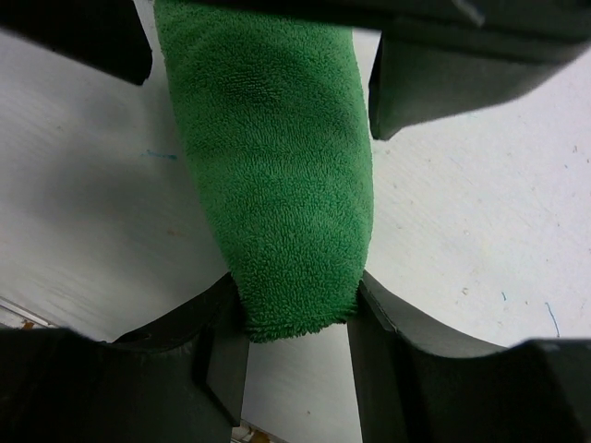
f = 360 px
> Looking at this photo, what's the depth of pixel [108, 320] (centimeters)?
About 14.8 cm from the camera.
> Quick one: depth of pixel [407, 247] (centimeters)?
Approximately 20.6 cm.
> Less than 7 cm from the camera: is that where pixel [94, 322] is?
nope
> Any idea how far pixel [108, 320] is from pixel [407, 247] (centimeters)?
Close to 15.3 cm.
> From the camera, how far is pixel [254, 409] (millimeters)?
The camera is 162 mm from pixel [254, 409].
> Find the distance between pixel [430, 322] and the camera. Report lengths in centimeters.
It's roughly 8.6 cm from the lens.
